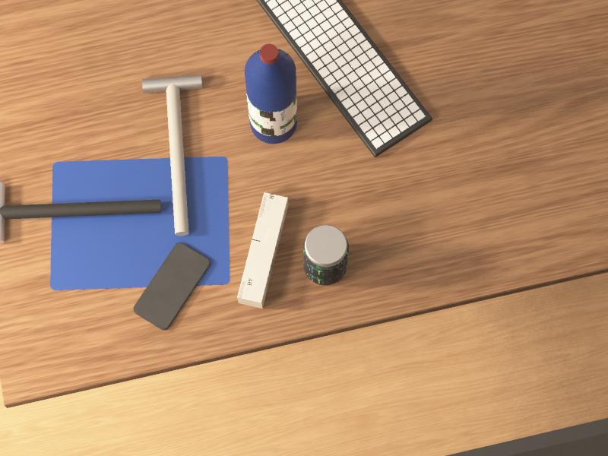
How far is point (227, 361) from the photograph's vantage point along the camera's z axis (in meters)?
3.428

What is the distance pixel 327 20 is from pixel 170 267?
1.828 ft

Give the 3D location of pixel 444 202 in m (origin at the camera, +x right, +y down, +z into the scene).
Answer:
(0.257, -0.046, 2.610)

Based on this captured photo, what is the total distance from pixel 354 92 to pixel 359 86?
0.014 m

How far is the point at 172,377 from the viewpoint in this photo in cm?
341.7

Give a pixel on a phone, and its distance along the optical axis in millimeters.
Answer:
(172, 286), 2556 millimeters

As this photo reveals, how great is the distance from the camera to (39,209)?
2.582 m

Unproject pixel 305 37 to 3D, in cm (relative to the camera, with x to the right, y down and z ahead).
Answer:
(0.2, -35.8, 269.3)

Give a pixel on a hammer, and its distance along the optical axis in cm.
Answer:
[175, 138], 262.2 cm

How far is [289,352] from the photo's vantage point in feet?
11.266

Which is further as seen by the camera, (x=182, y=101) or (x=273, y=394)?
(x=273, y=394)

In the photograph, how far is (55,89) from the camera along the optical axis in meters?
2.680

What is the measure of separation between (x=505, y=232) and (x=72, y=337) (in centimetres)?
79.9

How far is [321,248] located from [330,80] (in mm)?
377

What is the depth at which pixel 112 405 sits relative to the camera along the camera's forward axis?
11.145 ft

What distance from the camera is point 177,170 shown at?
260.3 cm

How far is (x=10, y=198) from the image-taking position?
261.6cm

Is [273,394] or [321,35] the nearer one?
[321,35]

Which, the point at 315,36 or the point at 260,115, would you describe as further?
the point at 315,36
